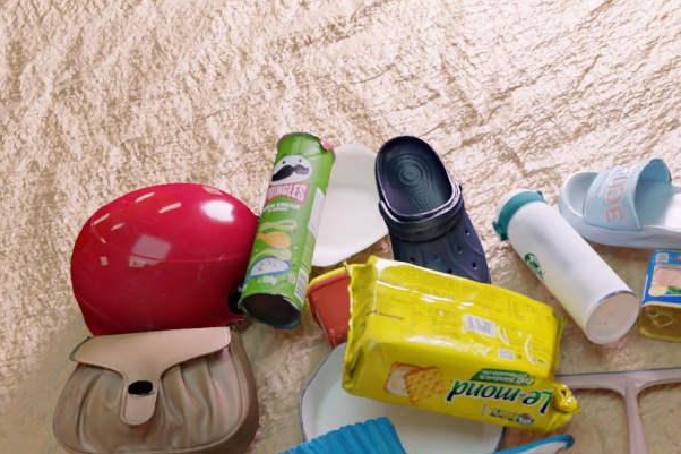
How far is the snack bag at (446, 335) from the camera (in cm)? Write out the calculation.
Opposite edges: (344, 359), (579, 407)
Real size parallel to the image plane ≈ 23.8 cm
Size in the image = √((579 − 344)² + (407 − 359)²) = 240 px
Focal length ≈ 1040 px
Depth = focal length × real size ÷ size in the image = 1040 × 23.8 ÷ 240 = 103.1 cm
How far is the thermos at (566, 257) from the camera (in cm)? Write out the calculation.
Opposite edges: (506, 194), (627, 333)
Real size parallel to the image plane ≈ 20.1 cm
Size in the image = √((627 − 506)² + (333 − 194)²) = 184 px
Depth = focal length × real size ÷ size in the image = 1040 × 20.1 ÷ 184 = 113.6 cm
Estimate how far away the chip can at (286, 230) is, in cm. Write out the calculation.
Opposite edges: (306, 132), (265, 324)
Real size parallel to the image plane ≈ 22.2 cm
Size in the image = √((306 − 265)² + (324 − 132)²) = 196 px
Depth = focal length × real size ÷ size in the image = 1040 × 22.2 ÷ 196 = 117.8 cm
